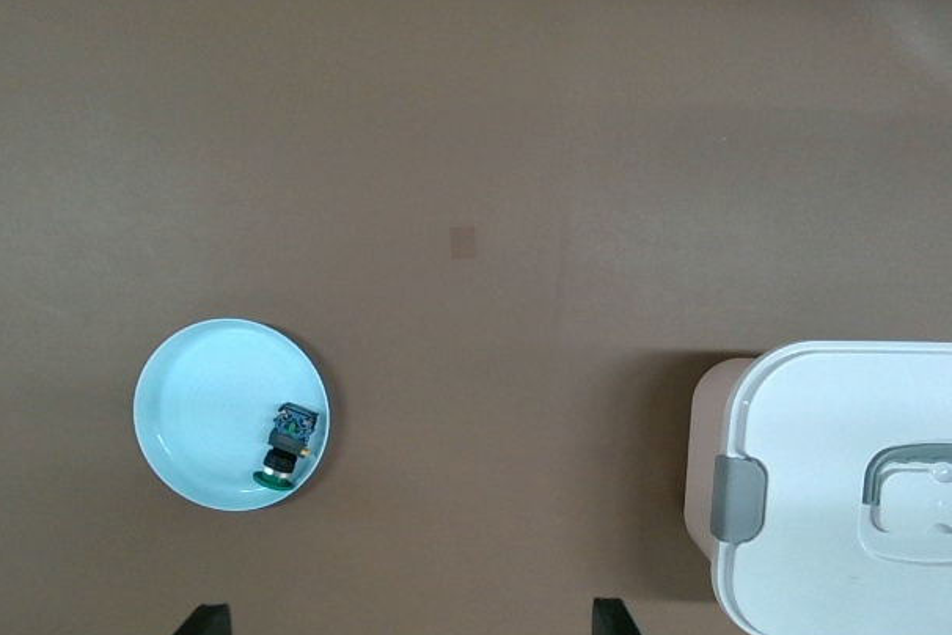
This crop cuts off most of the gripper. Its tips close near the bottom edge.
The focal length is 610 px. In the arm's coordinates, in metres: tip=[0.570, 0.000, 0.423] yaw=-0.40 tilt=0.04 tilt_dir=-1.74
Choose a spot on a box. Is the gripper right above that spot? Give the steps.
Box: at (842, 516)
Spot straight below the gripper: (440, 387)
Error right in the image ≈ 0.305 m
Error up in the image ≈ -0.082 m
Image right, in the arm's axes = (cos(yaw), sin(yaw)) = (cos(-0.40), sin(-0.40)) = (0.921, -0.389)
Image up, in the arm's axes = (-sin(yaw), cos(yaw)) = (0.389, 0.921)
Move = error right * image right + error up * image up = 0.305 * (0.921, -0.389) + (-0.082) * (0.389, 0.921) = (0.249, -0.194) m
Goal = tip + move = (0.570, 0.000) + (0.249, -0.194) = (0.819, -0.194) m
Length of the move = sqrt(0.249^2 + (-0.194)^2) = 0.316 m
Lined up (within 0.02 m)? 0.316 >= 0.02, so no
